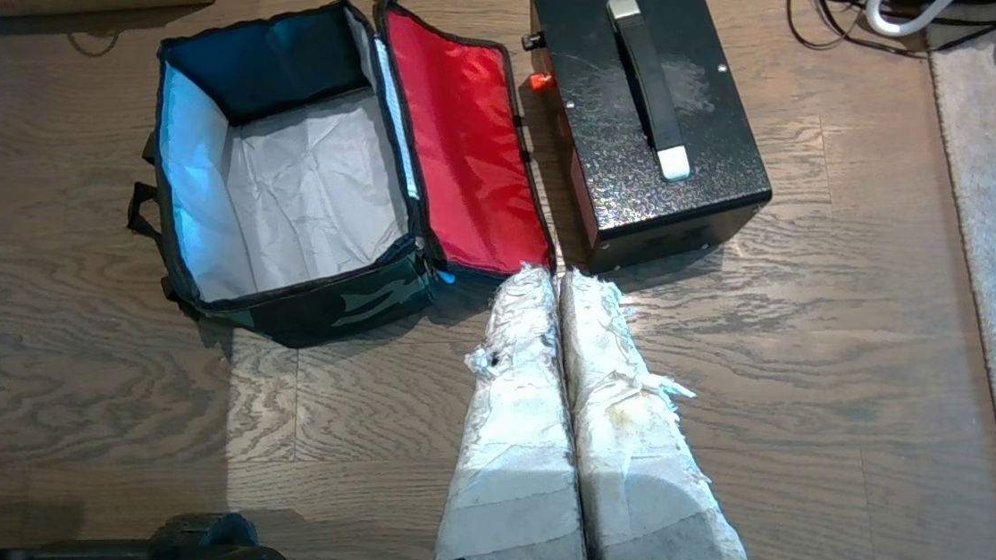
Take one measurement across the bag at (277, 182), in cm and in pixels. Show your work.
True span ≈ 47.0 cm
Opposite edges: (128, 218), (519, 126)
Span in the image = sqrt((519 - 128)^2 + (218 - 126)^2) = 402 px
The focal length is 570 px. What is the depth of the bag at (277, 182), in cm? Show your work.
Distance = focal length * true span / span in the image = 570 * 47.0 / 402 = 66.6 cm
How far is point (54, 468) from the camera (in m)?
0.619
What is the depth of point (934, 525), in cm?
56.7
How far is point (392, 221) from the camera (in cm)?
64.2
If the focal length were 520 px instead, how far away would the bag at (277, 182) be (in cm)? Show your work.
Distance = focal length * true span / span in the image = 520 * 47.0 / 402 = 60.8 cm
